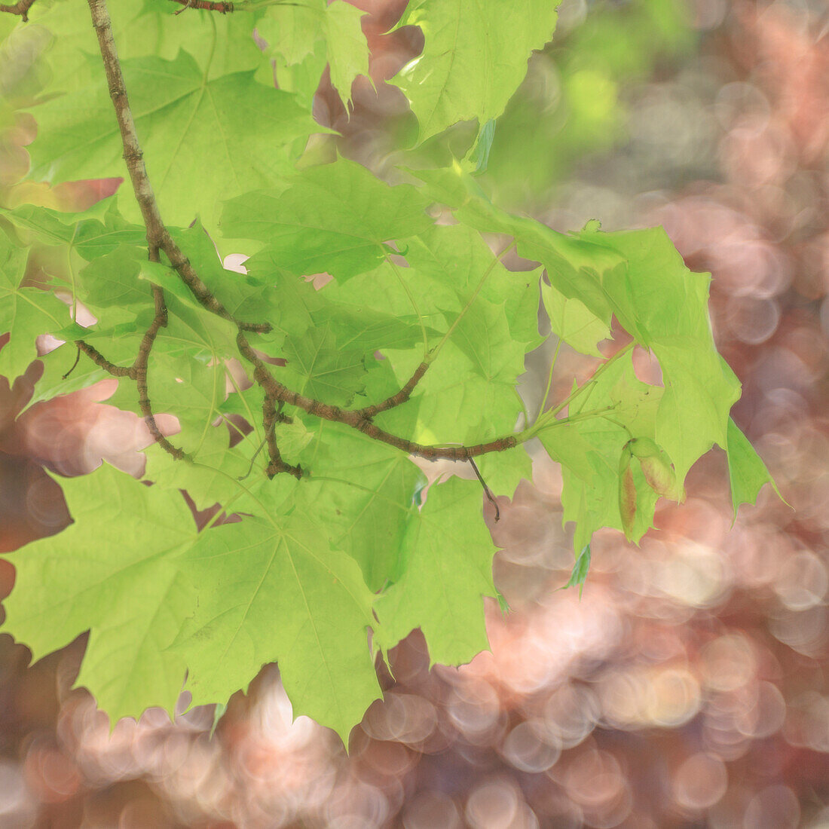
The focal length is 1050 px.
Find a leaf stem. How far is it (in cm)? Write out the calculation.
Position in the image: (572, 397)
Opposite edges: (521, 440), (634, 342)
Size in pixels = √((634 - 521)² + (440 - 342)²) = 150 px
Physical size ≈ 6.2 cm
Depth = focal length · physical size / size in pixels = 1050 · 6.2 / 150 = 43.4 cm
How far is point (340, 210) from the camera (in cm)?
38.4
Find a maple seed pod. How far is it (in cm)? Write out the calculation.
Position in the image: (627, 494)
Opposite edges: (625, 445), (628, 540)
Size in pixels = √((628 - 625)² + (540 - 445)²) = 95 px
Physical size ≈ 3.8 cm
Depth = focal length · physical size / size in pixels = 1050 · 3.8 / 95 = 42.0 cm
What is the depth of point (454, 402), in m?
0.480
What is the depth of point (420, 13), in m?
0.436
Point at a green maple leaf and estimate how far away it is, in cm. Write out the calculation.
Position in the image: (174, 135)
Opposite edges: (40, 133), (321, 130)
Size in pixels = √((321 - 40)² + (133 - 130)²) = 281 px
Physical size ≈ 13.3 cm
Depth = focal length · physical size / size in pixels = 1050 · 13.3 / 281 = 49.7 cm
